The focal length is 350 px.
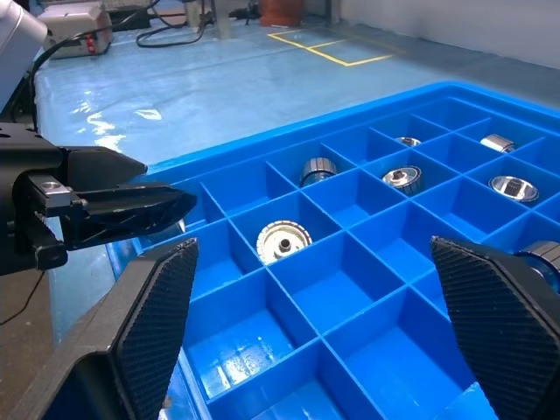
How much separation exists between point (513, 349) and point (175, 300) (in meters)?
0.07

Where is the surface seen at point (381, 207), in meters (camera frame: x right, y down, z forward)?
(0.083, -0.001, 0.270)

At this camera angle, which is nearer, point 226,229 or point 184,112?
point 226,229

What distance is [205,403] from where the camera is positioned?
131 mm

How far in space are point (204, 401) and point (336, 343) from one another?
70 millimetres

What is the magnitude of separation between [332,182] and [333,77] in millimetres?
426

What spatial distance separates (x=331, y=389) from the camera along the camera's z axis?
16.8cm

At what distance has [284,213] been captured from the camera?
0.823 ft

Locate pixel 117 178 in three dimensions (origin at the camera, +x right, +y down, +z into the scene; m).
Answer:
(-0.094, -0.019, 0.209)

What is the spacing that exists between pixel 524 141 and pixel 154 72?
0.63m

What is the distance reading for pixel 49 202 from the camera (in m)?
0.14

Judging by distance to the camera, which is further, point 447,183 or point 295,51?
point 295,51

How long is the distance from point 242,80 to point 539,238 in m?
0.53

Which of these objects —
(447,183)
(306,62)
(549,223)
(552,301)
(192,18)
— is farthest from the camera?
(192,18)

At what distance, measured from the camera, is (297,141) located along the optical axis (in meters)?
0.29

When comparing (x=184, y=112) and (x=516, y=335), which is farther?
(x=184, y=112)

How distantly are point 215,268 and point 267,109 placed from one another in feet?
1.11

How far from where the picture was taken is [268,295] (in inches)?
8.18

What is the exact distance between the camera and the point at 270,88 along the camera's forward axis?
587mm

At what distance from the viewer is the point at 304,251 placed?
0.21 meters

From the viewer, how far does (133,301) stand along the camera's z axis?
66mm

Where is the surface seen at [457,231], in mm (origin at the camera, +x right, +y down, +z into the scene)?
(112, 14, 210)

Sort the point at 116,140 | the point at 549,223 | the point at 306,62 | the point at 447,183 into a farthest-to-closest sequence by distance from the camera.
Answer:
the point at 306,62, the point at 116,140, the point at 447,183, the point at 549,223
